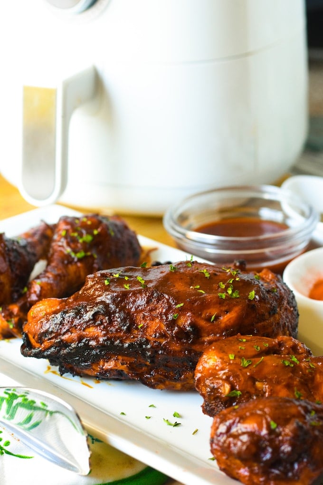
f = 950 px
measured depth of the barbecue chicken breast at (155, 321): 56.1 cm.
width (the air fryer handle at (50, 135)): 3.6 cm.
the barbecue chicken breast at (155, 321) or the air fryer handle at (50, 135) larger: The barbecue chicken breast.
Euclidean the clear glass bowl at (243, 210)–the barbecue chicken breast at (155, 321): 28.0 cm.
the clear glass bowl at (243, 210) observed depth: 82.1 cm.
